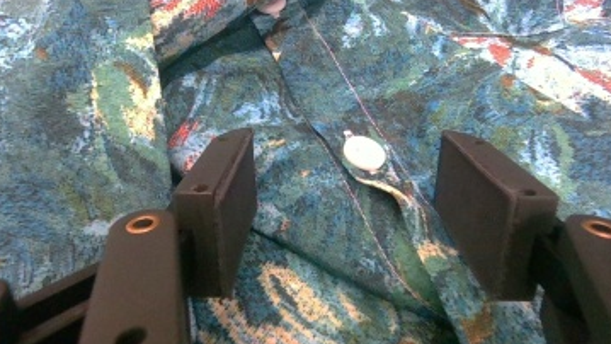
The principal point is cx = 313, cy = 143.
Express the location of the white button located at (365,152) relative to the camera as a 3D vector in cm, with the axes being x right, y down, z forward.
(1.4, 0.3, 10.1)
